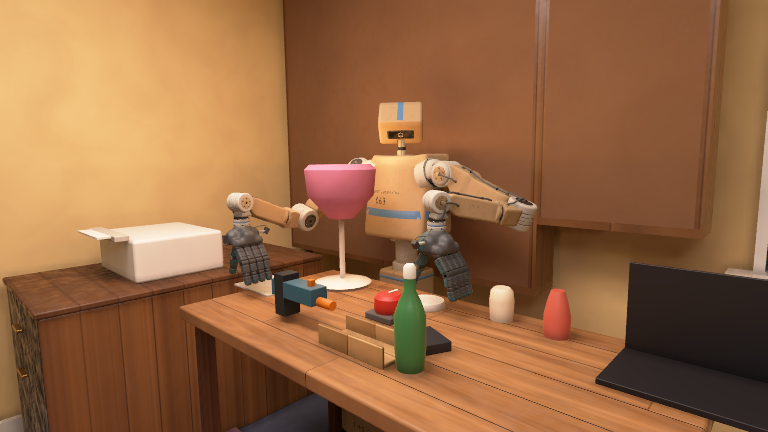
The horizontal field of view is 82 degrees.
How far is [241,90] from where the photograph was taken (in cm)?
273.3

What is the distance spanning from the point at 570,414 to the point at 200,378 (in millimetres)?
1234

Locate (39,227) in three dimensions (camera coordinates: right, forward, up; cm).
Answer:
(-159.5, 205.5, -5.3)

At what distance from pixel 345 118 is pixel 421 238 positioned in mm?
1306

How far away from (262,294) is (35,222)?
1248 mm

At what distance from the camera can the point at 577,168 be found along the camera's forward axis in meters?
1.66

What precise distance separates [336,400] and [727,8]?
169.0cm

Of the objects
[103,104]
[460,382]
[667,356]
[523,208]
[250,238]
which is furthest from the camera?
[103,104]

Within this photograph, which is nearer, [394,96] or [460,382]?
[460,382]

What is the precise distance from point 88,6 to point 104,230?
1.10 m

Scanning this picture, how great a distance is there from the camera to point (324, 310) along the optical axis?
58.03 inches

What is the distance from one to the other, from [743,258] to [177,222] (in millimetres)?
2465

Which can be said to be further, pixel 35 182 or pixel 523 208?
pixel 35 182

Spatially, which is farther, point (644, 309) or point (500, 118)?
point (500, 118)

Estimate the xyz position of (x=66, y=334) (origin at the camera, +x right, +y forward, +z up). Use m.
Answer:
(-1.100, 1.537, -0.411)

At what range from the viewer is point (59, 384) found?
1.53 metres

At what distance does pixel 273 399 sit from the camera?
7.169 ft

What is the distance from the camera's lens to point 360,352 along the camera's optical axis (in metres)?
1.09

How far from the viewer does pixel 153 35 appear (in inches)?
92.42

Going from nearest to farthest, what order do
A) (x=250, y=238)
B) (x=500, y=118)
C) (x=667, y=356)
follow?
(x=667, y=356)
(x=250, y=238)
(x=500, y=118)

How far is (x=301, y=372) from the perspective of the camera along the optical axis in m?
1.05

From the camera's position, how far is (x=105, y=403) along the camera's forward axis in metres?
1.64

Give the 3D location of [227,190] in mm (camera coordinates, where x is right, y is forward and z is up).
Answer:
(-958, 2715, 156)
